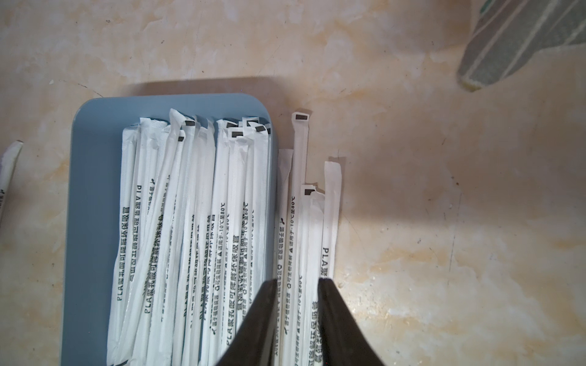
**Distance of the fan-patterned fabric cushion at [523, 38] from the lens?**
Roughly 157 mm from the viewpoint.

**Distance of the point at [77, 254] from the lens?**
Roughly 197 mm from the viewpoint.

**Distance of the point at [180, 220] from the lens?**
Roughly 200 mm from the viewpoint.

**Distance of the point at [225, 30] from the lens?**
Roughly 207 mm from the viewpoint.

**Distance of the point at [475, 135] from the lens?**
Roughly 161 mm from the viewpoint.

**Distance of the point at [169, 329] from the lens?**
Roughly 194 mm from the viewpoint.

